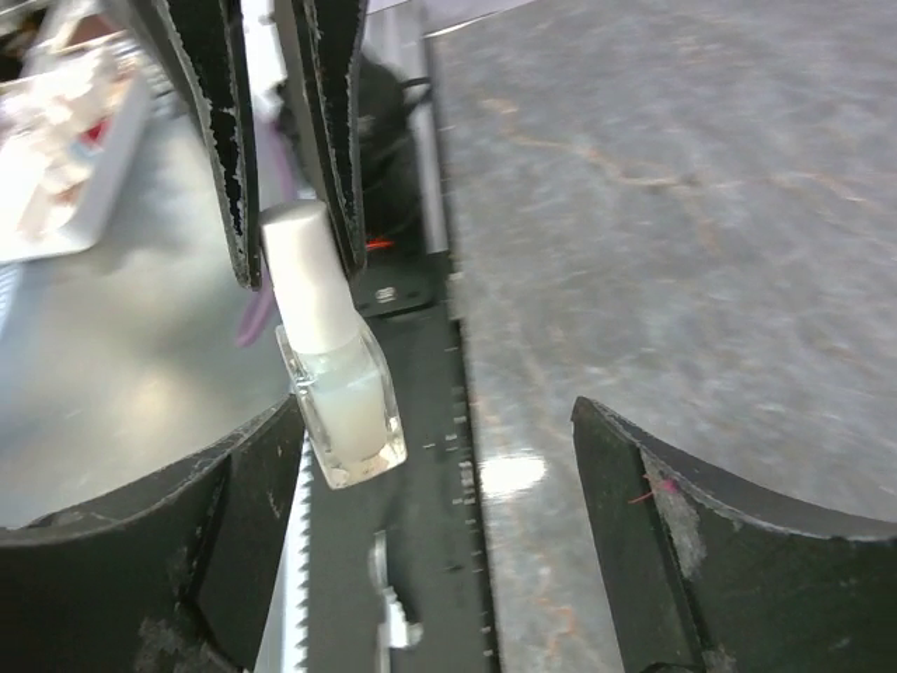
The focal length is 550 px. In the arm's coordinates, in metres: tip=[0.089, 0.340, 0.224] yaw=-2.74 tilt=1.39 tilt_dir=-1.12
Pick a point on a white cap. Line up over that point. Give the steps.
White cap: at (310, 281)
Where the gripper would land: (532, 541)
Offset right in the image ≈ -0.012 m
Offset up in the image ≈ 0.010 m
Image right, in the arm's axes = (cos(yaw), sin(yaw)) = (cos(-2.74), sin(-2.74)) = (-0.920, -0.391)
Image up, in the arm's axes = (-sin(yaw), cos(yaw)) = (0.391, -0.920)
Move = offset right * image right + offset up * image up = -0.012 * (-0.920, -0.391) + 0.010 * (0.391, -0.920) = (0.015, -0.005) m
Goal = tip + move = (0.089, 0.340) + (0.015, -0.005) = (0.104, 0.335) m
Distance to move = sqrt(0.015^2 + (-0.005)^2) = 0.016 m
Lined up to begin with (within 0.02 m)? 0.016 < 0.02, so yes
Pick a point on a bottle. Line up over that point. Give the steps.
Bottle: at (341, 379)
Where the gripper would land: (532, 541)
Offset right in the image ≈ -0.012 m
Offset up in the image ≈ -0.005 m (measured in the arm's xy plane; from this camera angle, the point appears above the landing spot)
Image right, in the arm's axes = (cos(yaw), sin(yaw)) = (cos(-2.74), sin(-2.74)) = (-0.920, -0.391)
Image up, in the arm's axes = (-sin(yaw), cos(yaw)) = (0.391, -0.920)
Move = offset right * image right + offset up * image up = -0.012 * (-0.920, -0.391) + (-0.005) * (0.391, -0.920) = (0.009, 0.009) m
Goal = tip + move = (0.089, 0.340) + (0.009, 0.009) = (0.098, 0.349) m
Distance to move = sqrt(0.009^2 + 0.009^2) = 0.013 m
Lined up to begin with (within 0.02 m)? 0.013 < 0.02, so yes
